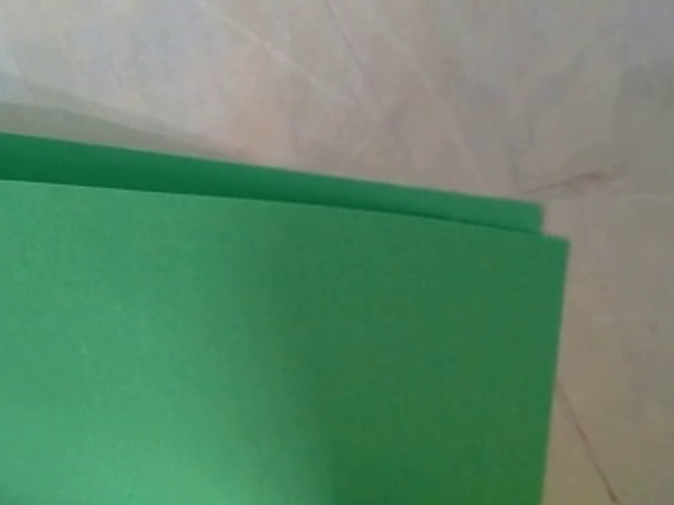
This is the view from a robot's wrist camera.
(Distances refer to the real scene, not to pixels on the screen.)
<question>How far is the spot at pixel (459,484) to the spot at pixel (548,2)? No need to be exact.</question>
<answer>It comes to 5 centimetres.</answer>
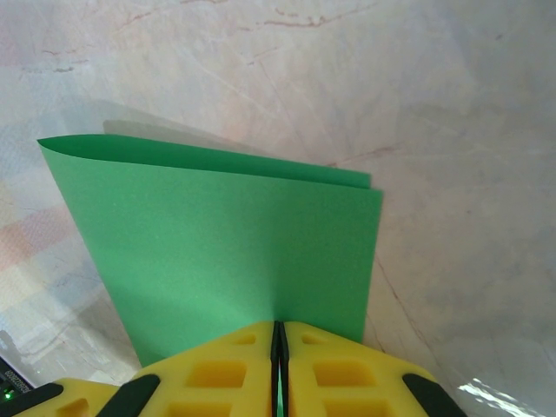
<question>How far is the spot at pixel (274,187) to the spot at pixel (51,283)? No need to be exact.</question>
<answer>It comes to 17 centimetres.</answer>
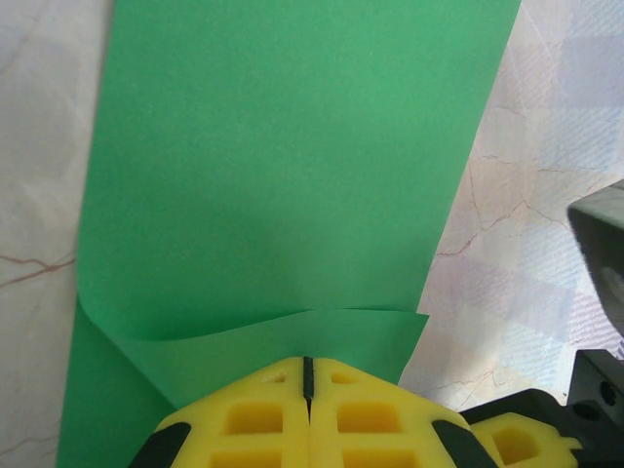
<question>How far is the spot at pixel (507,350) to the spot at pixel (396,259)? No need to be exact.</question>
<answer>It comes to 13 centimetres.</answer>
